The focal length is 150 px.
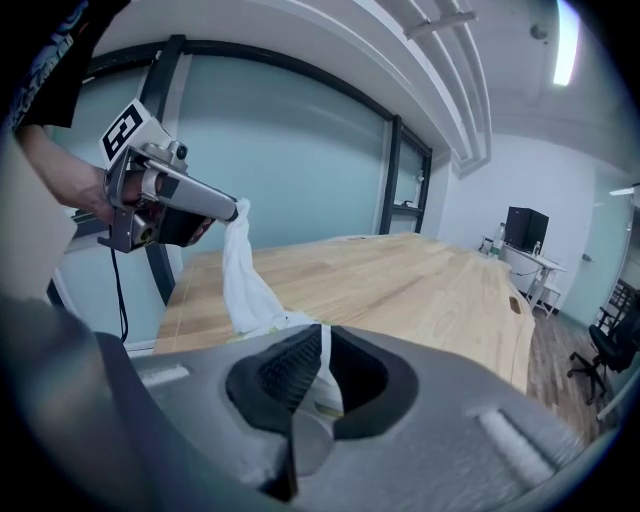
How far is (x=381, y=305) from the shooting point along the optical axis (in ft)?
0.89

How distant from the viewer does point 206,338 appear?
0.538ft

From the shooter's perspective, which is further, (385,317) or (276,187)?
(276,187)

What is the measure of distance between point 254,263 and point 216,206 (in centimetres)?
30.2

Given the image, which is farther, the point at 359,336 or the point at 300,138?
the point at 300,138

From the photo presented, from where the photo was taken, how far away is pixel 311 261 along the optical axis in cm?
45.0

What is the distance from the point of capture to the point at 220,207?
130mm

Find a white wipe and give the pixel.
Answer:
(245,276)

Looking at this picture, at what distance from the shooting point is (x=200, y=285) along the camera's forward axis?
10.77 inches

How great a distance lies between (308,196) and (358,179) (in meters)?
0.49

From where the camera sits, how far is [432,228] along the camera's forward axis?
1.80m

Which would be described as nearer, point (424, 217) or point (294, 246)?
point (294, 246)

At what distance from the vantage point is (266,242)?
91.1 centimetres

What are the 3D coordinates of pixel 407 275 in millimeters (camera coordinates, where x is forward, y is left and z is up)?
(398, -239, -62)

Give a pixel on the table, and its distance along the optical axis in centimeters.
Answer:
(420,291), 32.2 centimeters

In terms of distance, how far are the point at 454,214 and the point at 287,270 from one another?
3.03m

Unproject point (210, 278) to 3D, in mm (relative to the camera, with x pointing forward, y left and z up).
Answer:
(305, 265, -58)

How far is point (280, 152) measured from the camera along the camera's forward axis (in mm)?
767

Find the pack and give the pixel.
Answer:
[329, 388]

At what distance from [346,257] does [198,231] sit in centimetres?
41.7
